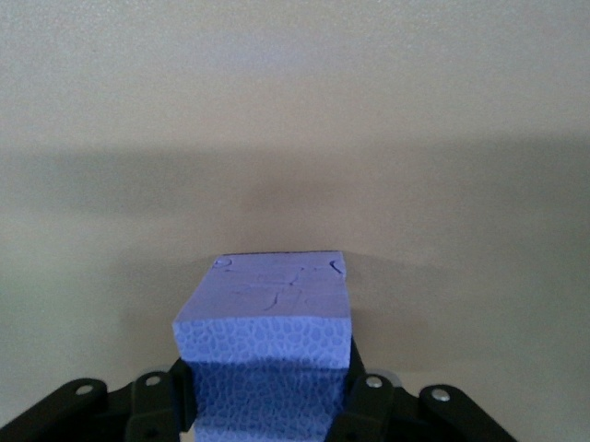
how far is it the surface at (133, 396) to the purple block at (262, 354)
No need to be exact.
4 cm
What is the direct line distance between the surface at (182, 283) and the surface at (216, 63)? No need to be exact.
11 cm
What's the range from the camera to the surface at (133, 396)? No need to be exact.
11 cm
